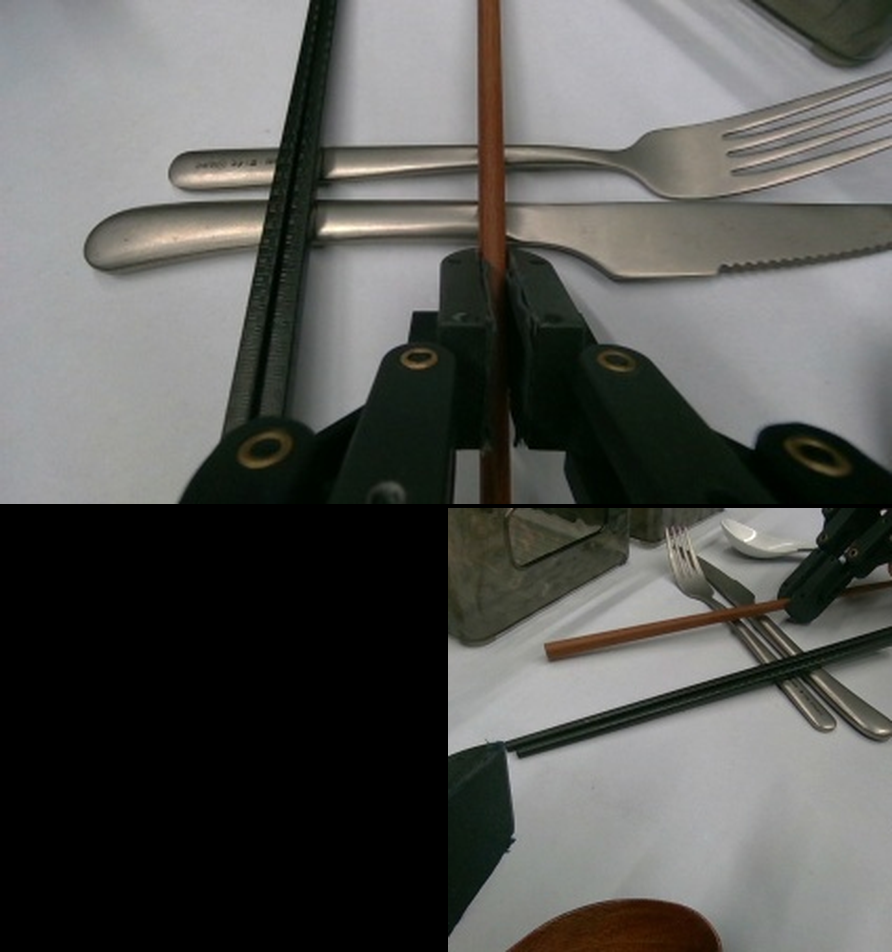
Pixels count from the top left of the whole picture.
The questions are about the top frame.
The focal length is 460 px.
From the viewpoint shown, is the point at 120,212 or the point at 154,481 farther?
the point at 120,212

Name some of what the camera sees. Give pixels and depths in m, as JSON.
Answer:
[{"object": "steel knife", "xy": [402, 224], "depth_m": 0.117}, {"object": "brown chopstick", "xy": [489, 127], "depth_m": 0.120}, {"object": "steel fork", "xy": [422, 160], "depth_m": 0.126}]

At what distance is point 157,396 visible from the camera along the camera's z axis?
0.359 feet

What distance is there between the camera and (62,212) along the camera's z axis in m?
0.13

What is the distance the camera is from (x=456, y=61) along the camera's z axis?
0.469 feet

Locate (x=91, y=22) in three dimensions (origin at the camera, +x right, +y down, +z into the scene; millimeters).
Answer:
(-124, -82, 159)

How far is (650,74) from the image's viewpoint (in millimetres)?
137

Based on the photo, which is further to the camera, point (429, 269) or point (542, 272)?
point (429, 269)

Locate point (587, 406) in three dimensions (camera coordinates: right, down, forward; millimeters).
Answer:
(19, 21, 62)

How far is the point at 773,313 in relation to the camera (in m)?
0.11

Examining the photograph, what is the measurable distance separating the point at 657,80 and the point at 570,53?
27 mm

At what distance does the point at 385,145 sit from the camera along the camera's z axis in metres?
0.13

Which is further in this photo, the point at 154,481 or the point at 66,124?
the point at 66,124

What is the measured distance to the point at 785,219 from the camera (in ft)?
0.37

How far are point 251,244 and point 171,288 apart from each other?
0.02 metres

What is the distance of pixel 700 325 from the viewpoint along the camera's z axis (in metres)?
0.11

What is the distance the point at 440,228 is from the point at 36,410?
10.8 centimetres
